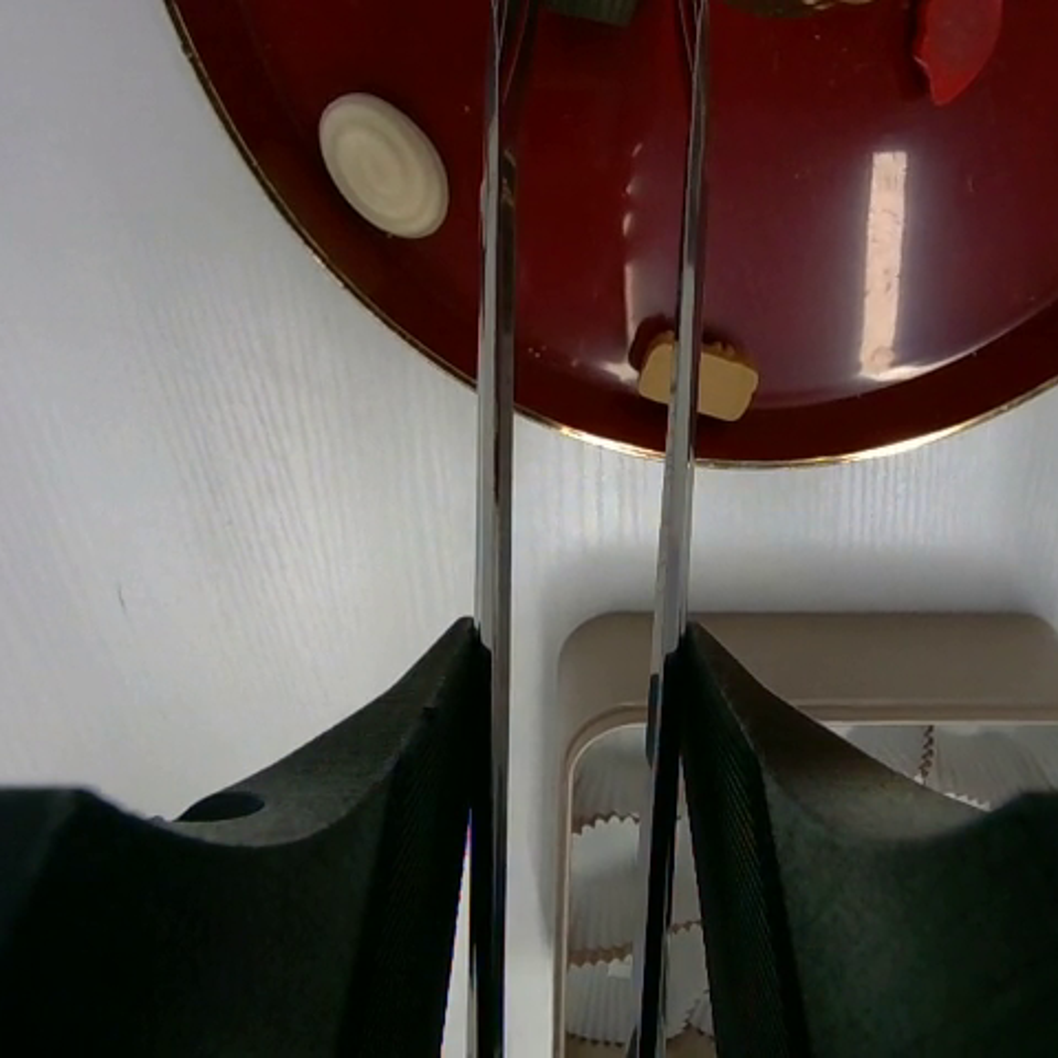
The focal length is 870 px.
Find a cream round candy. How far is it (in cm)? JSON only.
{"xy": [382, 159], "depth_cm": 21.7}
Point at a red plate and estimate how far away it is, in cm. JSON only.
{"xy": [920, 263], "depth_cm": 24.8}
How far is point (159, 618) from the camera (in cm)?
28.7
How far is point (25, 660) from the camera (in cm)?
29.1
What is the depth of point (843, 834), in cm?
6.1
